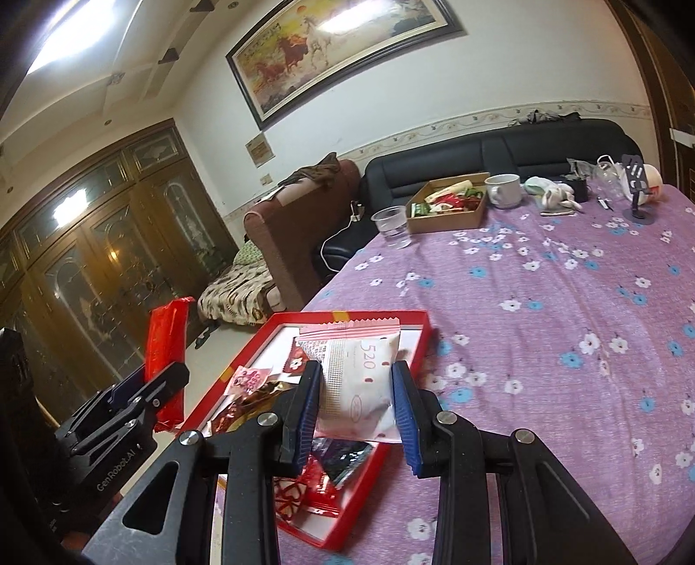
### In this picture, how far from the camera is the pink-white packet near 361,374? Tell me briefly.
The pink-white packet near 361,374 has a depth from the camera of 11.5 centimeters.

### What depth would a depth sensor at the camera report for pixel 392,453? Tell me briefly.
The estimated depth of pixel 392,453 from the camera is 20.4 centimeters.

### I'm wondering how far pixel 318,340 is from pixel 568,271. Tell me briefly.
The Euclidean distance from pixel 568,271 to pixel 318,340 measures 34.9 centimeters.

### Guess how far pixel 288,98 is from the lens. Tell me briefly.
In camera coordinates, pixel 288,98 has a depth of 171.9 centimeters.

